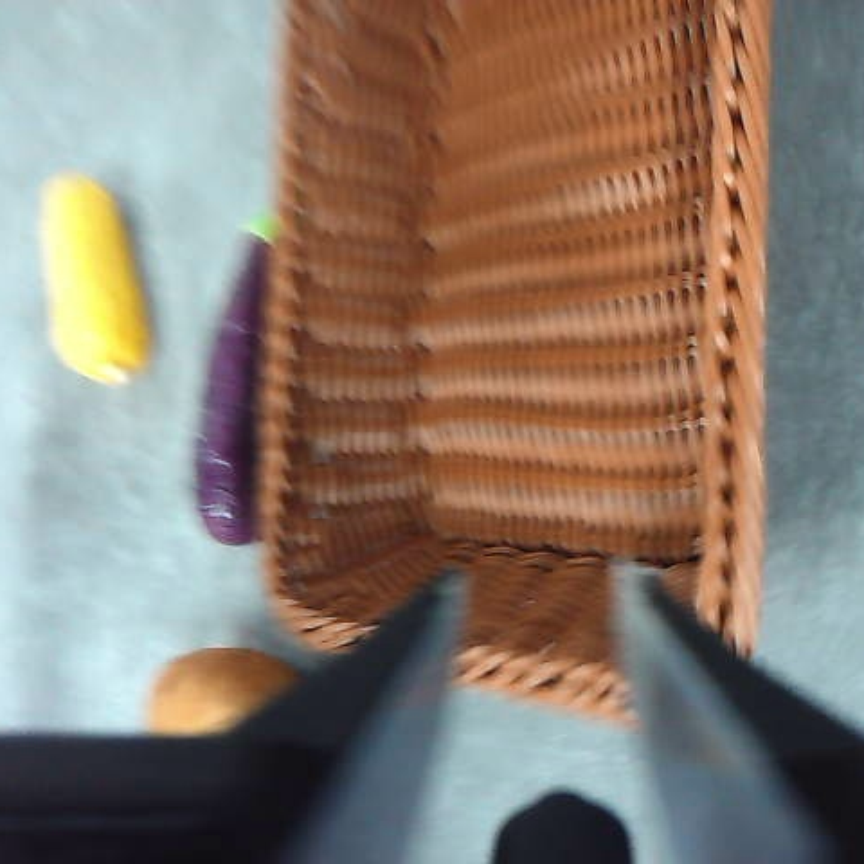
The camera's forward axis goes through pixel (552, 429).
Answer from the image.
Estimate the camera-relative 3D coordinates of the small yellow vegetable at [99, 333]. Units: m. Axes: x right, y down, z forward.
(-0.248, -0.052, 0.447)
